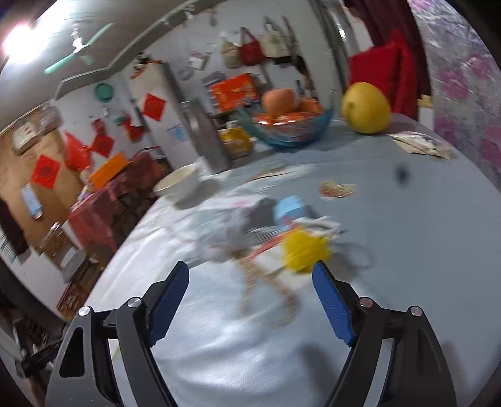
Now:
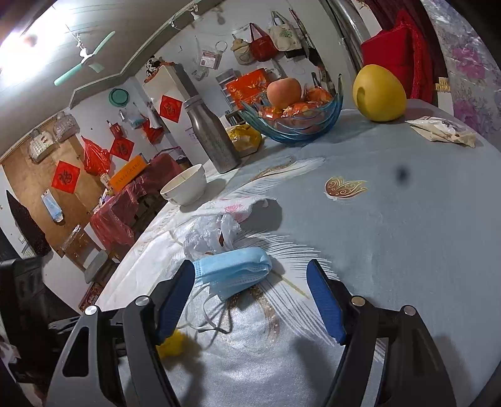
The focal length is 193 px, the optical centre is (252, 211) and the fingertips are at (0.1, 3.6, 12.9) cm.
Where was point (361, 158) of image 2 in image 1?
[349, 166]
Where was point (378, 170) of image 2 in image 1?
[365, 177]
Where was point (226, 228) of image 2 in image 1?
[235, 222]
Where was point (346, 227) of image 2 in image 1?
[341, 223]
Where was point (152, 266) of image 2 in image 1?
[150, 261]
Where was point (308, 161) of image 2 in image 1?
[301, 166]
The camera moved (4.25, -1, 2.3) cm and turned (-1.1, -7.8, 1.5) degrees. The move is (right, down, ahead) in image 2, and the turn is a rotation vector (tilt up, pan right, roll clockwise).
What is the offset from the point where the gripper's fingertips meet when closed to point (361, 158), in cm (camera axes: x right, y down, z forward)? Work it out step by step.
In image 1: (349, 166)
Lens distortion: too large to triangulate
Depth ≈ 25.2 cm
Right of the camera ≈ 16.7 cm
Down from the camera ≈ -8.0 cm
From the fingertips = (right, down, depth) − fingertips = (16.7, -8.0, 25.2) − (0.1, 3.6, 12.9) = (16.6, -11.6, 12.3) cm
Would closing now pinch that exact spot? no
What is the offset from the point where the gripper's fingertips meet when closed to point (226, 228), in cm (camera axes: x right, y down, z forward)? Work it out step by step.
In image 1: (235, 222)
Lens distortion: small
Corrected for the turn = (235, 222) rotated by (1.1, 7.8, -1.5) degrees = (262, 218)
Disparity in x = 262 − 226 = 36 px
Pixels from centre = 262 − 252 = 10 px
Depth = (focal length × move right − pixels from centre × move ahead) ÷ disparity = (193 × 4.25 − 10 × 2.3) ÷ 36 = (820.25 − 23) ÷ 36 = 797.25 ÷ 36 = 22.1 cm
Right of the camera = (x − centre x) × depth ÷ focal length = (226 − 252) × 22.1 ÷ 193 = -3.0 cm
Down from the camera = (y − centre y) × depth ÷ focal length = (228 − 211) × 22.1 ÷ 193 = 1.9 cm
From the fingertips = (right, down, depth) − fingertips = (-3.0, 1.9, 22.1) − (0.1, 3.6, 12.9) = (-3.1, -1.7, 9.2) cm
Would closing now pinch that exact spot? no
